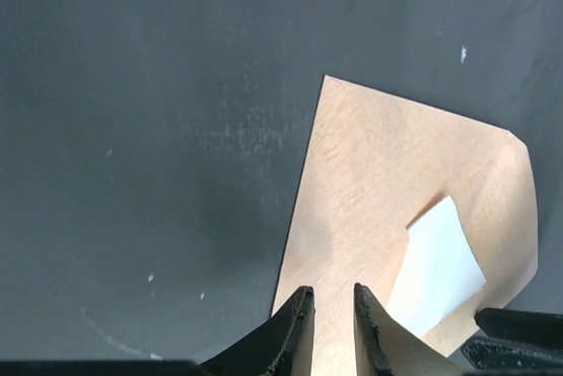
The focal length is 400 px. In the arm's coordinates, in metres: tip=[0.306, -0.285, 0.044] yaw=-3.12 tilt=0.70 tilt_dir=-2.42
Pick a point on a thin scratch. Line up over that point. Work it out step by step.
Thin scratch: at (120, 346)
Going straight down, the gripper lands at: (298, 266)
Error right in the image ~ -0.073 m
Error up in the image ~ -0.012 m
Image right, in the arm's axes = (cos(yaw), sin(yaw)) = (cos(-3.12), sin(-3.12)) = (-1.000, -0.022)
Image up, in the arm's axes = (-sin(yaw), cos(yaw)) = (0.022, -1.000)
Move = error right * image right + error up * image up = -0.073 * (-1.000, -0.022) + (-0.012) * (0.022, -1.000) = (0.073, 0.014) m
New position = tip + move = (0.306, -0.285) + (0.073, 0.014) = (0.379, -0.271) m
Length of the move = sqrt(0.073**2 + 0.014**2) = 0.074 m
Lined up before the move (within 0.02 m)? 0.074 >= 0.02, so no
